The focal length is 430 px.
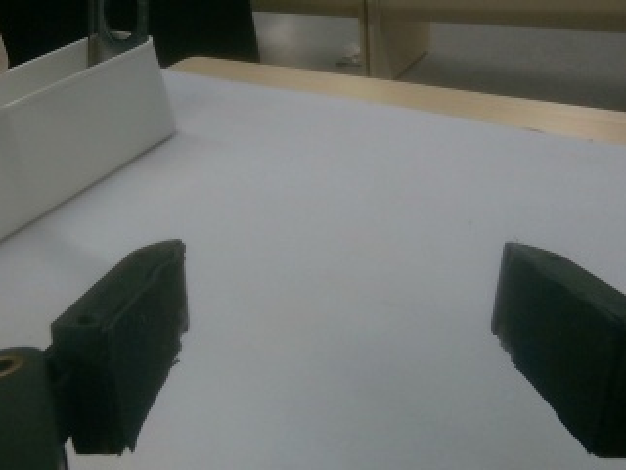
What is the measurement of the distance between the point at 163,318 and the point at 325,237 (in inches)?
8.59

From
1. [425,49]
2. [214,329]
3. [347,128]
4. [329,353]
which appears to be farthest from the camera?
[425,49]

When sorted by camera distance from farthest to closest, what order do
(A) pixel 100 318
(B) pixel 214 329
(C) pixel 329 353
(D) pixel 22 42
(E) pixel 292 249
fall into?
(D) pixel 22 42 > (E) pixel 292 249 > (B) pixel 214 329 > (C) pixel 329 353 > (A) pixel 100 318

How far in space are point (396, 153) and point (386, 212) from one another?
0.08 metres

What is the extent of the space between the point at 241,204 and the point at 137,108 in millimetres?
154

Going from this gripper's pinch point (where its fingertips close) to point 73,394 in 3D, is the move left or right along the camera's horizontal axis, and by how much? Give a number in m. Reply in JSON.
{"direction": "left", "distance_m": 0.043}

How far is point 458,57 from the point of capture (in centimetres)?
214.6

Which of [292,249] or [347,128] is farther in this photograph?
[347,128]

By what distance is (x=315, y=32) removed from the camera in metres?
2.62

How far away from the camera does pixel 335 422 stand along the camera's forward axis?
201 mm

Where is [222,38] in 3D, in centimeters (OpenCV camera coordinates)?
(-29.4, -63.5, 136.0)

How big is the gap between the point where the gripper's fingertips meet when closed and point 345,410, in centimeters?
12.1

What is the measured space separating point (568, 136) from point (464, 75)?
1810 millimetres

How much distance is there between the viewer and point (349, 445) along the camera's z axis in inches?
7.58

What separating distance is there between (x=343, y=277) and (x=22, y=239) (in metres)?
0.27

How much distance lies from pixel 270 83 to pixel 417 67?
5.819 ft

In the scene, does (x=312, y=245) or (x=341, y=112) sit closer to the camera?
(x=312, y=245)

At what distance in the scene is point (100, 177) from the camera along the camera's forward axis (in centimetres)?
38.9

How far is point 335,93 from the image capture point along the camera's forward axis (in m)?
0.52

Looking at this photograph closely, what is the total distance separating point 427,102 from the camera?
1.523 ft

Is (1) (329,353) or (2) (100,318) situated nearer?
(2) (100,318)

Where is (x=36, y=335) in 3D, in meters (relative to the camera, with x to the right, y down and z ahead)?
(-0.177, 0.064, 0.266)

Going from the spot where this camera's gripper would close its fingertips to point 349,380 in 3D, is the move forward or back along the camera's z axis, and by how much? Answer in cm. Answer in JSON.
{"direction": "forward", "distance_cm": 10.3}

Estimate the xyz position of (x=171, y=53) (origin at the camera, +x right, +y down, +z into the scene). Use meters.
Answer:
(-0.418, -0.533, 1.237)

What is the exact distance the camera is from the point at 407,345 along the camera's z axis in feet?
0.74

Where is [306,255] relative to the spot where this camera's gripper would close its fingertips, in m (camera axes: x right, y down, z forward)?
(-0.011, 0.007, 0.173)

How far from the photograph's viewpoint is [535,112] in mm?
413
